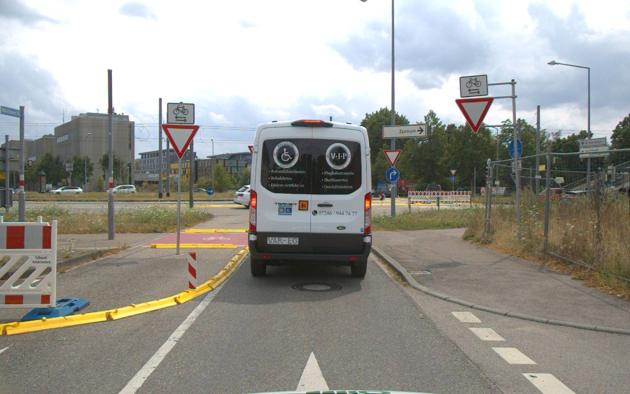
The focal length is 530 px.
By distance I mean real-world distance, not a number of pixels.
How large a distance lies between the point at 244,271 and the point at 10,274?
12.2 feet

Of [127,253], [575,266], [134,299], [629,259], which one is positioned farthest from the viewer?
[127,253]

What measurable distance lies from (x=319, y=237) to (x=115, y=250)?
629 cm

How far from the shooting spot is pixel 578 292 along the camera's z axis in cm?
741

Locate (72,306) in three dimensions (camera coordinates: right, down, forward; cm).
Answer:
(-294, 127, 630)

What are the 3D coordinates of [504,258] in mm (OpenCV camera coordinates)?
(3617, 1205, 10408)

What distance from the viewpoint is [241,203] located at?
33.1 meters

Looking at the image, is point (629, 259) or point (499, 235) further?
point (499, 235)

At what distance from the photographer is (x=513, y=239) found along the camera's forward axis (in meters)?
11.9

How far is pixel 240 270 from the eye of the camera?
973cm

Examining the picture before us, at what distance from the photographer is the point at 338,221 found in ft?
26.1

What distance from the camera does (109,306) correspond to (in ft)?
21.8

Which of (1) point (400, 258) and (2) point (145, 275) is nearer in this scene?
(2) point (145, 275)

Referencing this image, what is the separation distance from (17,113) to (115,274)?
26.9 ft

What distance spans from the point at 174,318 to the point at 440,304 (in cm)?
347

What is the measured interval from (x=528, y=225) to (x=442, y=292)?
430 centimetres

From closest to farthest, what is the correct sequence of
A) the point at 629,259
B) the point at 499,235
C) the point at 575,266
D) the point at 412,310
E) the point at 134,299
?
the point at 412,310
the point at 134,299
the point at 629,259
the point at 575,266
the point at 499,235

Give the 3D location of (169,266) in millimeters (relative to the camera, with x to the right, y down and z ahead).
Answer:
(-2852, 1307, 10006)

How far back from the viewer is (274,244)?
7.59 meters

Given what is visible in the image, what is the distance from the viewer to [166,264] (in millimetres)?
10316

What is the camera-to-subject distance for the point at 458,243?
13.4 m

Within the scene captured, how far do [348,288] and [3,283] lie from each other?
17.2 ft

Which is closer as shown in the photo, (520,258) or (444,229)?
(520,258)
